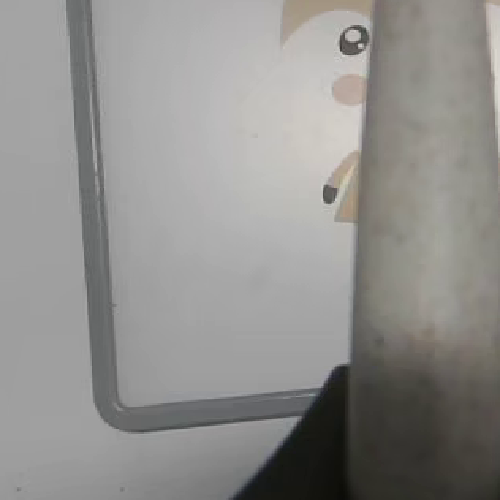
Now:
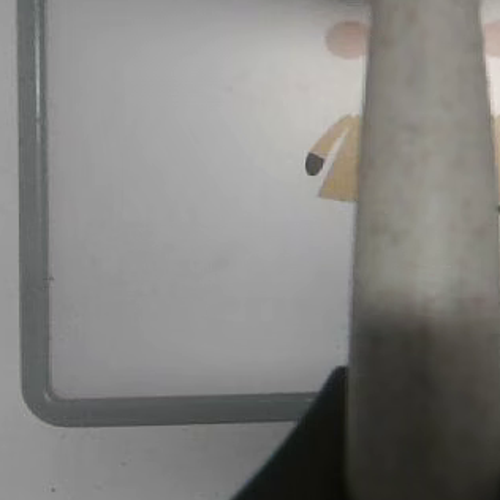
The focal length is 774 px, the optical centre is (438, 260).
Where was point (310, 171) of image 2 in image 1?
[327, 200]
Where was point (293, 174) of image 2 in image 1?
[312, 204]
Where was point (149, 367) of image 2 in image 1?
[201, 375]
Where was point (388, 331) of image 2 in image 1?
moved
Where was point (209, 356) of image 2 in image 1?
[251, 362]
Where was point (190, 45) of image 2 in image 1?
[218, 102]
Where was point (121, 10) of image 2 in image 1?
[157, 77]
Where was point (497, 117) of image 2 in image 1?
hidden
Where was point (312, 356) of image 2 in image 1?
[338, 355]
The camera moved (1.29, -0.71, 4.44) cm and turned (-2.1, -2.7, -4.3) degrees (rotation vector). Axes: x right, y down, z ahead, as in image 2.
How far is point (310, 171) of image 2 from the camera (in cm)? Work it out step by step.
Match in image 1: (327, 200)
Lens distortion: small
Without the rotation = (327, 200) rotated by (2.1, 2.7, 4.3) degrees = (369, 165)
Shift in x = 369 - 310 = 59 px
Pixels from centre = 369 - 438 = -69 px
Depth = (focal length × move right - pixels from centre × move ahead) / shift = (774 × 1.29 - (-69) × 4.44) / 59 = (998.46 - (-306.36)) / 59 = 1304.82 / 59 = 22.1 cm
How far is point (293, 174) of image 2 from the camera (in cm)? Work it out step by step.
Match in image 1: (312, 204)
Lens distortion: small
Without the rotation = (312, 204) rotated by (2.1, 2.7, 4.3) degrees = (354, 168)
Shift in x = 354 - 293 = 61 px
Pixels from centre = 354 - 438 = -84 px
Depth = (focal length × move right - pixels from centre × move ahead) / shift = (774 × 1.29 - (-84) × 4.44) / 61 = (998.46 - (-372.96)) / 61 = 1371.42 / 61 = 22.5 cm
